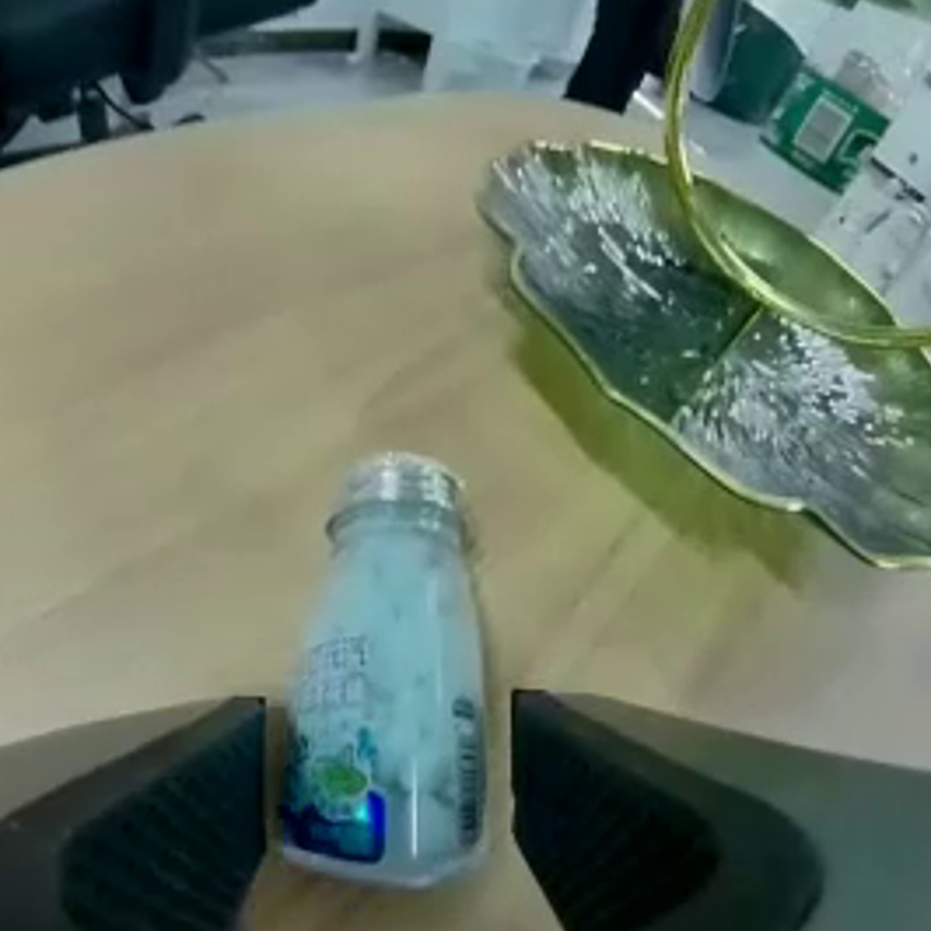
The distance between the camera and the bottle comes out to 9.7 cm.
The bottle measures 3.7 cm across.
